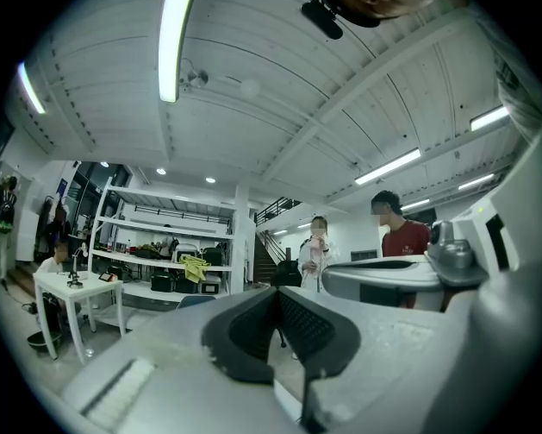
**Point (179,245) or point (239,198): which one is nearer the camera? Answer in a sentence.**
The nearer to the camera, of point (179,245) and point (239,198), is point (179,245).

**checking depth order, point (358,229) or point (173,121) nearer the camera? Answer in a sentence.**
Out of point (358,229) and point (173,121), closest to the camera is point (173,121).

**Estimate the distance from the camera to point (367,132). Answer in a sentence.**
In this image, the depth of point (367,132) is roughly 1.42 metres.

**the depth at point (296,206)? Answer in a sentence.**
The camera's distance to point (296,206) comes out to 4.65 metres.

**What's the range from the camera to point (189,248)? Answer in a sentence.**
The camera sees point (189,248) at a depth of 1.51 metres.

